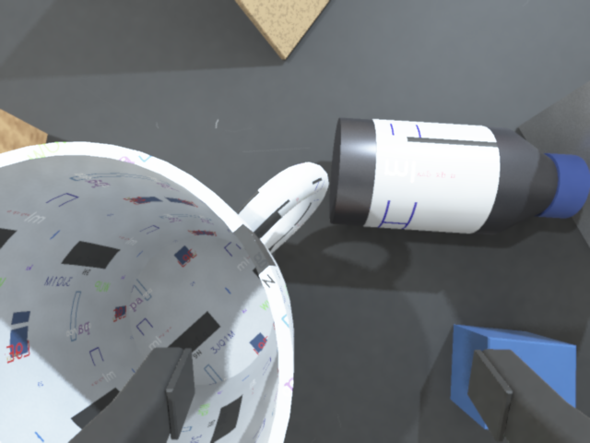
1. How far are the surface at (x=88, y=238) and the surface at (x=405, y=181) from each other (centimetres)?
12.8
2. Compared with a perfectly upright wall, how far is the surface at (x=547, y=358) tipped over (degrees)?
90
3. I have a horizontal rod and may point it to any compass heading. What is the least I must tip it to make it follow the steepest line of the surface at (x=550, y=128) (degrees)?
90
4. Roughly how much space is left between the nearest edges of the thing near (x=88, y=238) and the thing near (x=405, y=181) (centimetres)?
0.8
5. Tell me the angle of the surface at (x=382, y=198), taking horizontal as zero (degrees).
38
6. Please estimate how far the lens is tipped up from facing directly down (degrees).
7
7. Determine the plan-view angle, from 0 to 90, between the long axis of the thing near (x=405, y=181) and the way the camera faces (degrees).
81
